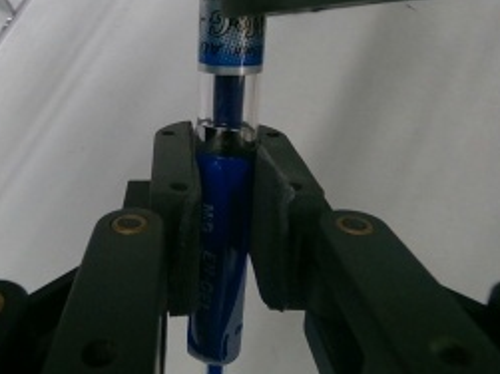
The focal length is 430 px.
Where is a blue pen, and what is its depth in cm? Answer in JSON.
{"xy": [230, 34], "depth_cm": 8.6}
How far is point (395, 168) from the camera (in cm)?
19.5
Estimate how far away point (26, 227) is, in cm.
18.3
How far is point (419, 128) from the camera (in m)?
0.200
